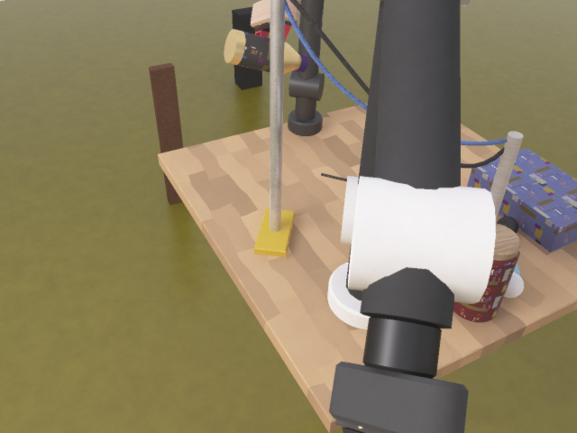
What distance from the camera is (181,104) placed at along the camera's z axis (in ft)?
10.21

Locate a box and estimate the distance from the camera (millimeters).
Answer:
[535, 198], 1042 millimeters

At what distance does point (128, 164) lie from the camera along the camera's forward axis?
2.63 meters

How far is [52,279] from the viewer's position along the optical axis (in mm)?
2032

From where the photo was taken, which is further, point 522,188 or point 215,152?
point 215,152

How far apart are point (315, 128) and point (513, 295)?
1.986ft

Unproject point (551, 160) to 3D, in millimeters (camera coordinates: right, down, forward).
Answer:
(1298, -278, 2743)

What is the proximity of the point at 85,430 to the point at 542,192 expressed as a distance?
1345 mm

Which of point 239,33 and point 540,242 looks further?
point 540,242

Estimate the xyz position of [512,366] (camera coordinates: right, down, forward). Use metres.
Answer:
(0.716, 0.480, 1.776)

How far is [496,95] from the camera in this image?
10.792ft

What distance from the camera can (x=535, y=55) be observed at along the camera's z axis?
377.4 cm

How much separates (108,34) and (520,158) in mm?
3445

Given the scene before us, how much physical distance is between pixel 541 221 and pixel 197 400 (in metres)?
1.11

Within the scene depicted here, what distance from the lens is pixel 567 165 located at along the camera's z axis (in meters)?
2.71

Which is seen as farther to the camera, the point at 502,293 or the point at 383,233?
the point at 502,293

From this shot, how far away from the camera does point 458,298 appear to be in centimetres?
45.2

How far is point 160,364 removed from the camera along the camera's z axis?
1.75 meters
